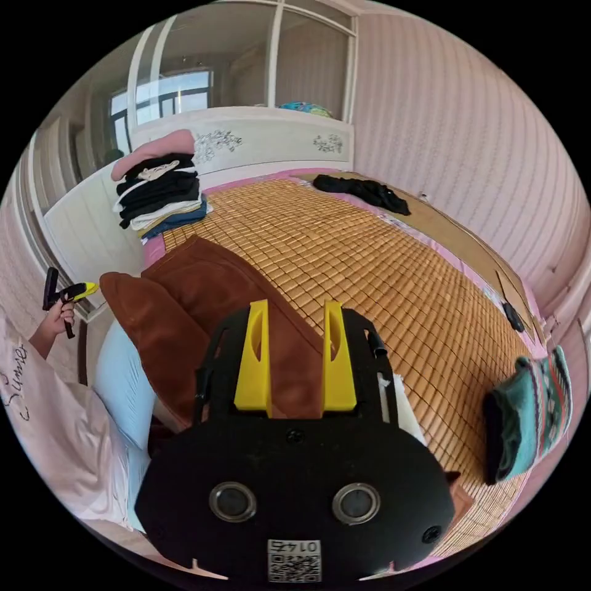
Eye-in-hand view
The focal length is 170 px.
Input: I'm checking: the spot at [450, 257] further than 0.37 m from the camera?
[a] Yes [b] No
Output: [a]
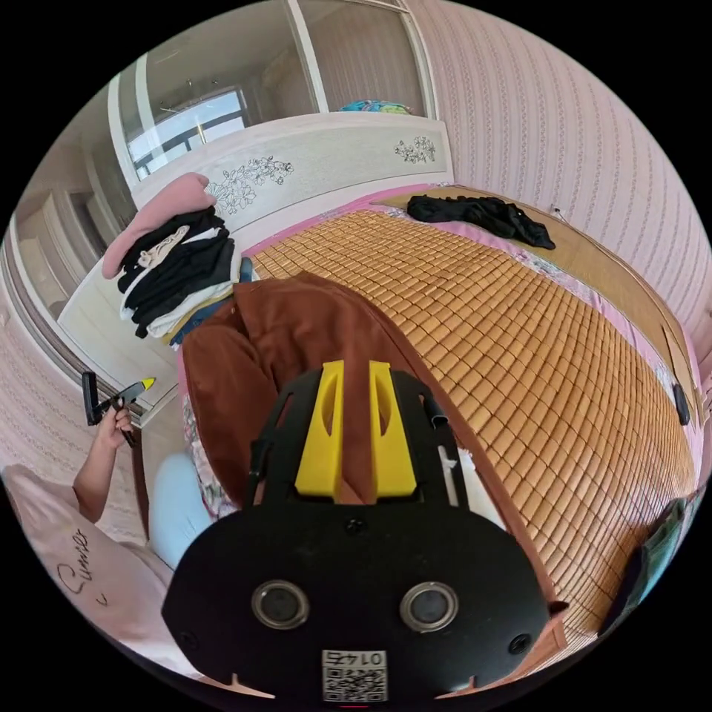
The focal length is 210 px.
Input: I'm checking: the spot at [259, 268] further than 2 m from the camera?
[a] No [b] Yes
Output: [a]
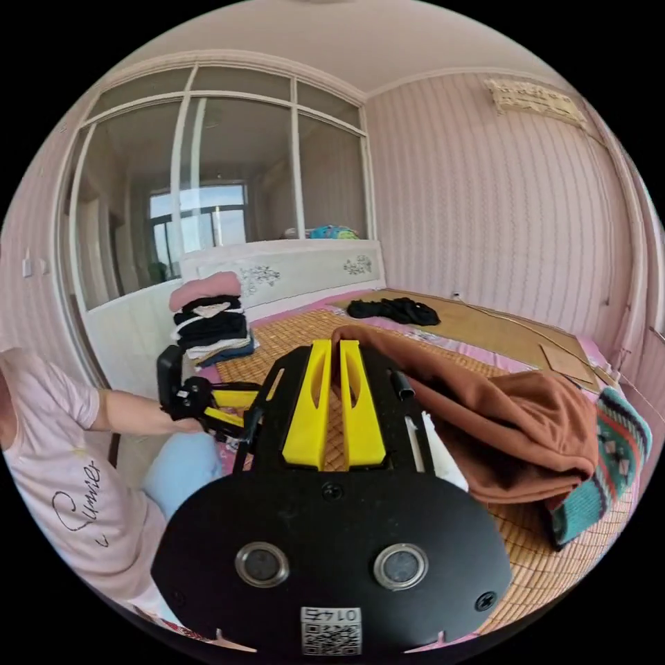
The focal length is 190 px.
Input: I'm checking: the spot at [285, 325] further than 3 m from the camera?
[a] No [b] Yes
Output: [a]
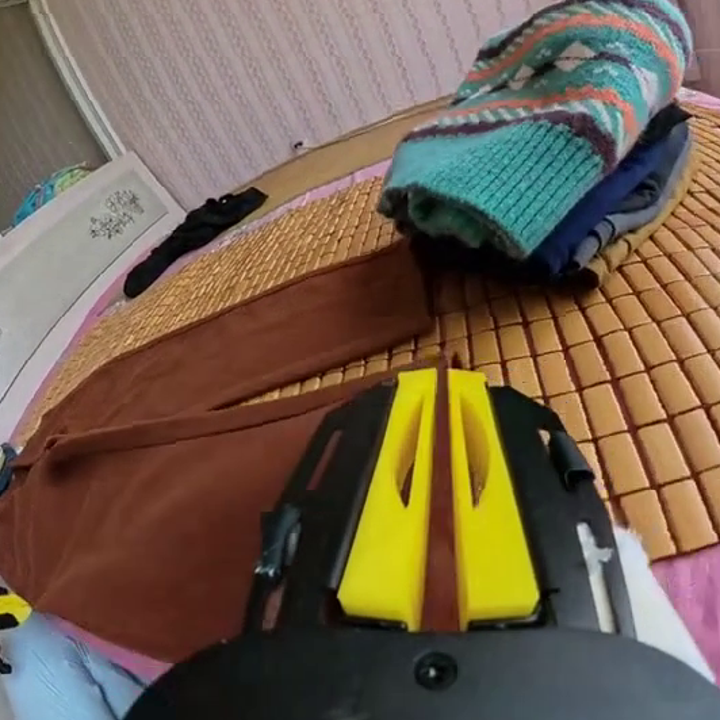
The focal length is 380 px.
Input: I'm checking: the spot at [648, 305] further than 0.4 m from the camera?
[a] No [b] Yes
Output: [a]
